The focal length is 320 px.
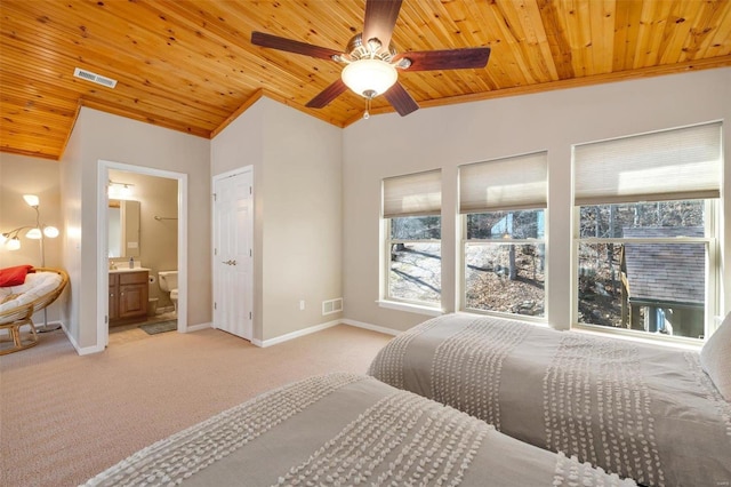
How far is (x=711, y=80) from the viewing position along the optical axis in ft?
8.29

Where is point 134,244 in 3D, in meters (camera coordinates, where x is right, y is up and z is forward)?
(-3.86, -0.01, 5.26)

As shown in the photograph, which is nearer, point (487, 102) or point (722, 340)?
point (722, 340)

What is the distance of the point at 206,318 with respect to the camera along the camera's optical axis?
4531mm

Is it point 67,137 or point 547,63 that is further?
point 67,137

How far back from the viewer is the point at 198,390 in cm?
268

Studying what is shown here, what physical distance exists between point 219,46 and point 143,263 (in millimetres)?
4034

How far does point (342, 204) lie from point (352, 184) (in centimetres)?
33

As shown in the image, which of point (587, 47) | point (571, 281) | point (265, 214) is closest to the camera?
point (587, 47)

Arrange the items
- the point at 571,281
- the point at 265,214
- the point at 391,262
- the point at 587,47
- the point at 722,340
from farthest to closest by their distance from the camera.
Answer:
1. the point at 391,262
2. the point at 265,214
3. the point at 571,281
4. the point at 587,47
5. the point at 722,340

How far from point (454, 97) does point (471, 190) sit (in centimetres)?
110

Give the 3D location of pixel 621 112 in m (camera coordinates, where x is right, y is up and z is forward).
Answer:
(2.31, 1.18, 2.84)

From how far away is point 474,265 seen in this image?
3.79 metres

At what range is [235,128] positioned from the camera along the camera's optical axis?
4141mm

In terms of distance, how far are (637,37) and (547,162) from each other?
1128 mm

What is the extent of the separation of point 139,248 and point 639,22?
6.74 m

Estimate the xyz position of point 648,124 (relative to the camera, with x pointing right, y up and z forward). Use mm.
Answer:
(2460, 1039, 2742)

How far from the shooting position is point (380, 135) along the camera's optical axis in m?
4.38

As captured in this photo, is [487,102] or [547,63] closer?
[547,63]

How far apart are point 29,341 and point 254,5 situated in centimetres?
468

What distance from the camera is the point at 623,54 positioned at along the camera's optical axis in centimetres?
259

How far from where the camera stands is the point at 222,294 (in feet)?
14.4

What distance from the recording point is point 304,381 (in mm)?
1308
